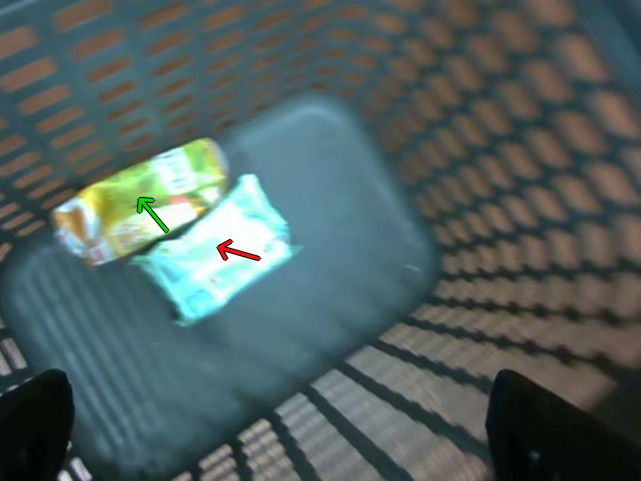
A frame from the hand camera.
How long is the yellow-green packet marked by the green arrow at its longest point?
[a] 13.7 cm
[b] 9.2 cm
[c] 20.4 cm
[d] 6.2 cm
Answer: a
